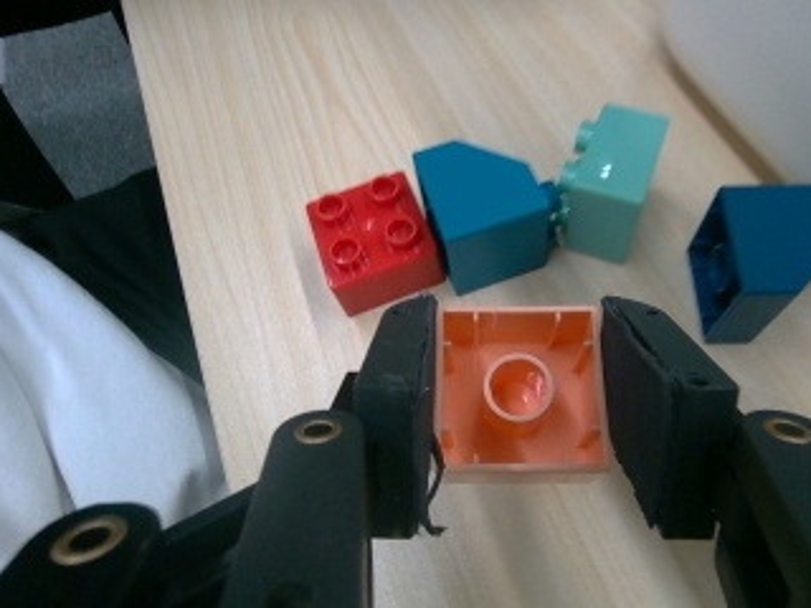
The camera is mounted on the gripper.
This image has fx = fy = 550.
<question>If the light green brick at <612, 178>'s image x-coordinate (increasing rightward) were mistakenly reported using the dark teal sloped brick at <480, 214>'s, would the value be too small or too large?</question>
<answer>too small</answer>
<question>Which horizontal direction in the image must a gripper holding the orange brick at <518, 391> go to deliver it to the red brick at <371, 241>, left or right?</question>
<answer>left</answer>
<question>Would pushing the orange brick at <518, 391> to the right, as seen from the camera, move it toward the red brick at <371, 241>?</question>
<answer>no</answer>
